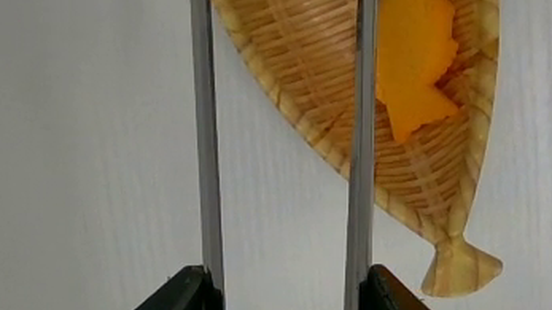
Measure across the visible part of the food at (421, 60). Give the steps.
Real size: about 2.9 cm
Opposite edges: (377, 60), (452, 60)
Apparent size = 452 - 377 = 75 px
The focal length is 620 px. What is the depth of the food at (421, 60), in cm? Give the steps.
Depth = focal length * real size / apparent size = 620 * 2.9 / 75 = 24.0 cm
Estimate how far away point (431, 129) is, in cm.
25.6
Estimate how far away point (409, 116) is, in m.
0.25
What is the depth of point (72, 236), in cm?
30.5
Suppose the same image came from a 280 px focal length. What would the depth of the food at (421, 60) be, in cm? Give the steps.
Depth = focal length * real size / apparent size = 280 * 2.9 / 75 = 10.8 cm
